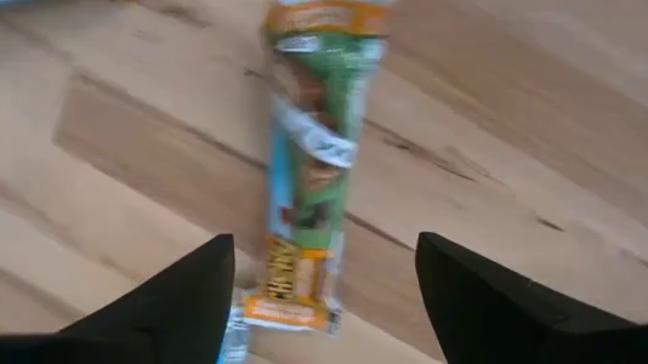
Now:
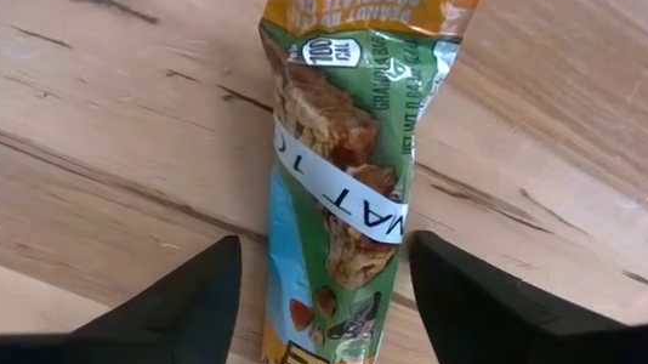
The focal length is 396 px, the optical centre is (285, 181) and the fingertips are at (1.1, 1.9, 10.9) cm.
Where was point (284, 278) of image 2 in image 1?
[274, 192]
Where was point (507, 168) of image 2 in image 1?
[437, 129]
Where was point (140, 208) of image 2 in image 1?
[193, 143]
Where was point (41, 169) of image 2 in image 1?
[143, 116]
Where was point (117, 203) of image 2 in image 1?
[181, 140]
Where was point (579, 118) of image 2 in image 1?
[485, 94]
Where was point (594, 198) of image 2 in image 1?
[507, 157]
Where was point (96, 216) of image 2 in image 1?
[169, 148]
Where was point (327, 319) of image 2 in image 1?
[299, 212]
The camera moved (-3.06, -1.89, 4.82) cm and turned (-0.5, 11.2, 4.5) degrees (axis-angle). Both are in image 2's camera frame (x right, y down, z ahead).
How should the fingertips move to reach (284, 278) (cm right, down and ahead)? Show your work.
In image 1: (274, 192)
Lens distortion: small
With the camera's turn undone = (274, 192) rotated by (0.5, -11.2, -4.5) degrees = (196, 193)
Disparity in x = 196 − 284 = -88 px
Pixels from centre = 196 − 285 = -89 px
Depth = (focal length × move right − pixels from centre × move ahead) ÷ disparity = (396 × (-3.06) − (-89) × 4.82) ÷ (-88) = (-1211.76 − (-428.98)) ÷ (-88) = -782.78 ÷ (-88) = 8.9 cm
Right of the camera = (x − centre x) × depth ÷ focal length = (284 − 285) × 8.9 ÷ 396 = 0.0 cm
Down from the camera = (y − centre y) × depth ÷ focal length = (278 − 181) × 8.9 ÷ 396 = 2.2 cm
From the fingertips = (right, down, depth) − fingertips = (0.0, 2.2, 8.9) − (1.1, 1.9, 10.9) = (-1.1, 0.3, -2.0) cm
Between the fingers? yes
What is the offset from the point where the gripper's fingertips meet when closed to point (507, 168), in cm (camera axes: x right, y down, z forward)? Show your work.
In image 1: (437, 129)
Lens distortion: small
With the camera's turn undone = (437, 129) rotated by (0.5, -11.2, -4.5) degrees = (349, 120)
Disparity in x = 349 − 507 = -158 px
Pixels from centre = 349 − 285 = 64 px
Depth = (focal length × move right − pixels from centre × move ahead) ÷ disparity = (396 × (-3.06) − 64 × 4.82) ÷ (-158) = (-1211.76 − 308.48) ÷ (-158) = -1520.24 ÷ (-158) = 9.6 cm
Right of the camera = (x − centre x) × depth ÷ focal length = (507 − 285) × 9.6 ÷ 396 = 5.4 cm
Down from the camera = (y − centre y) × depth ÷ focal length = (168 − 181) × 9.6 ÷ 396 = -0.3 cm
From the fingertips = (right, down, depth) − fingertips = (5.4, -0.3, 9.6) − (1.1, 1.9, 10.9) = (4.3, -2.2, -1.3) cm
Between the fingers? no
